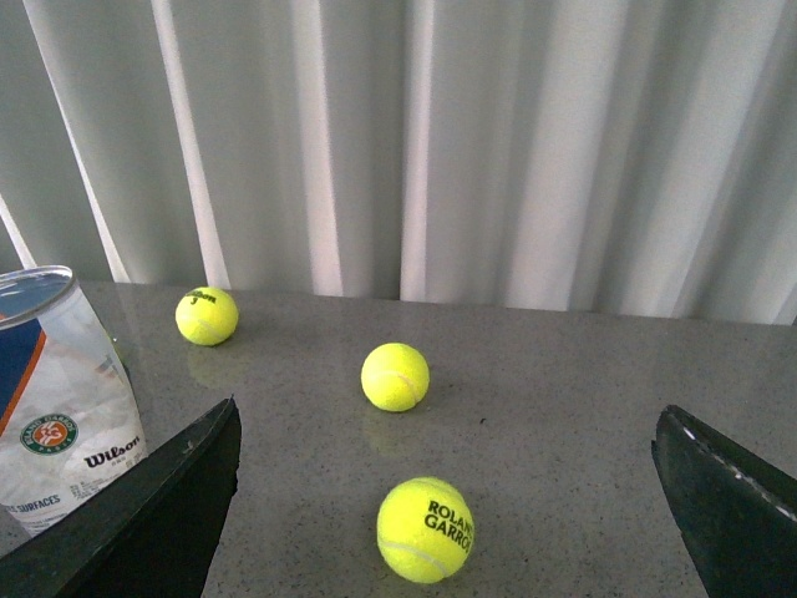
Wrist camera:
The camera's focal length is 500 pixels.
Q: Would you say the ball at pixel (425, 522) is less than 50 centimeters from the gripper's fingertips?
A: Yes
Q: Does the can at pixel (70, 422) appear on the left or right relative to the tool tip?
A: left
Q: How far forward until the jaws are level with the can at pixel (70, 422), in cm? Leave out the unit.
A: 13.2
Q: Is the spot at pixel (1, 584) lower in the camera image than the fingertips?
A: Yes
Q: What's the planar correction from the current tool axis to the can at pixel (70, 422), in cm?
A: left 19.6, down 12.9
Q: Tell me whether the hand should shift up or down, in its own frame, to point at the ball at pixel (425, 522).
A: down
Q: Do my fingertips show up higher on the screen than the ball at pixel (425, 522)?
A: Yes
